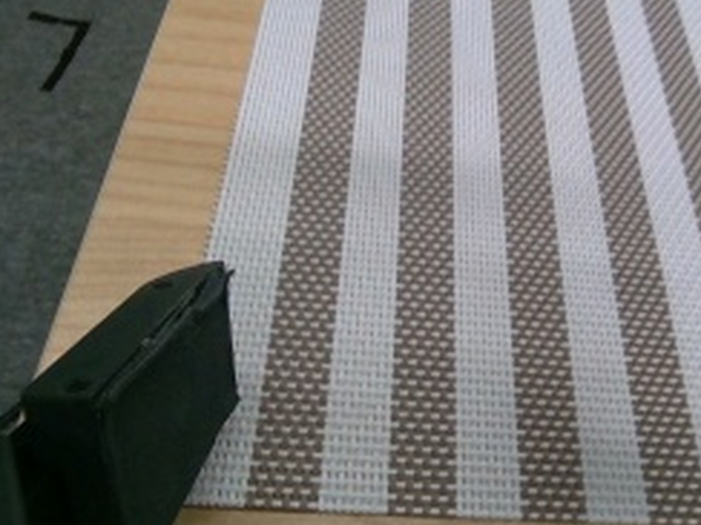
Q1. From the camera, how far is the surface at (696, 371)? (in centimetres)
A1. The depth is 11.6 cm.

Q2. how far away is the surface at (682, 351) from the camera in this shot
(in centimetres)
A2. 11.8 cm from the camera.

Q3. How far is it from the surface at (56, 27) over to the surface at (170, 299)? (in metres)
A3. Looks like 1.144 m.

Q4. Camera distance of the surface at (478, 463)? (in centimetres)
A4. I'd say 10.6 cm.

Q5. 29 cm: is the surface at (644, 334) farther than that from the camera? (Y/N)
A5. N

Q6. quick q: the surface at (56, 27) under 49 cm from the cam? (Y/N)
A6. N

